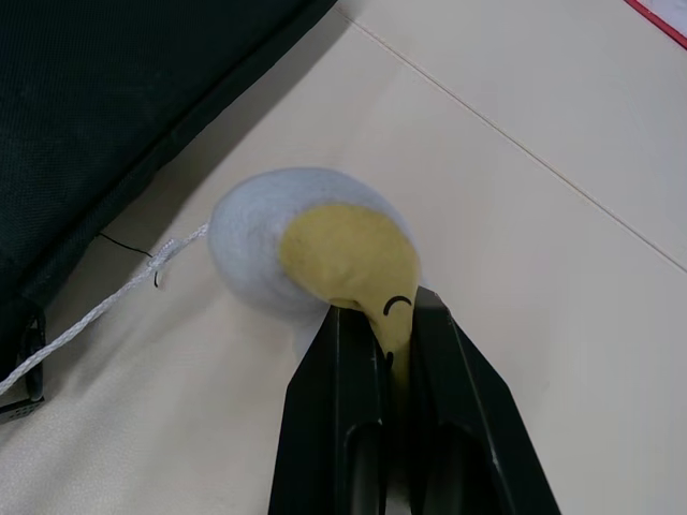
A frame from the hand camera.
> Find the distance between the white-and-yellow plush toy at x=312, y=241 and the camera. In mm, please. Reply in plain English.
The white-and-yellow plush toy at x=312, y=241 sits about 73 mm away.
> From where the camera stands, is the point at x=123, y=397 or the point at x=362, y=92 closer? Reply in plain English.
Going with the point at x=123, y=397.
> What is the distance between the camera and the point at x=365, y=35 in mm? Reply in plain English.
Around 199 mm.
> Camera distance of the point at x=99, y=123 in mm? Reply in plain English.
Estimated at 109 mm.
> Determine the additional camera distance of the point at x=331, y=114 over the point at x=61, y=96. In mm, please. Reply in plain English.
Approximately 68 mm.
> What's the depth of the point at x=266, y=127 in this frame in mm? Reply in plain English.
About 156 mm from the camera.
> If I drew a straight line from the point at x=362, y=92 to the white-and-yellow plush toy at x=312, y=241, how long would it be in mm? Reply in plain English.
The distance is about 132 mm.
